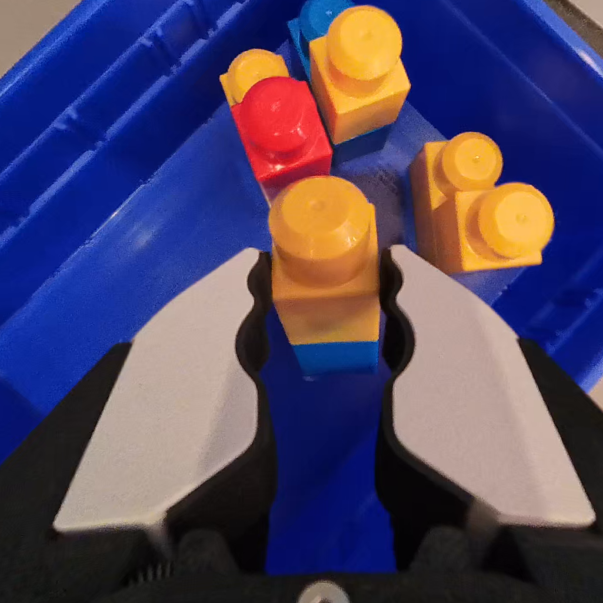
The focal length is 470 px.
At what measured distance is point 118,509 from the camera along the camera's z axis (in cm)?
6.7

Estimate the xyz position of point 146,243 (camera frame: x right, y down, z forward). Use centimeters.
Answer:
(-8.3, -3.2, 26.1)

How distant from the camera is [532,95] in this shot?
0.18 metres

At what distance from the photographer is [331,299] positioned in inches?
5.31

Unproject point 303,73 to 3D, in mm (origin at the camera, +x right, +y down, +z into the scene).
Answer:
(2, -116, 236)

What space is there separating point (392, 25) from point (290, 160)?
0.06m

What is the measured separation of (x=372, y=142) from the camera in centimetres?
23.7

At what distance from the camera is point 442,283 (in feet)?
0.36

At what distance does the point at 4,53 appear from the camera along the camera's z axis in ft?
0.87

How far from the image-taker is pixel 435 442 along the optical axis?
2.89 inches

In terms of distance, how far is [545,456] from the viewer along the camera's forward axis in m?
0.07

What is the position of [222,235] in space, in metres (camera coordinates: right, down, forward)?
(-0.042, -0.037, 0.260)

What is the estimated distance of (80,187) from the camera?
22.3 centimetres
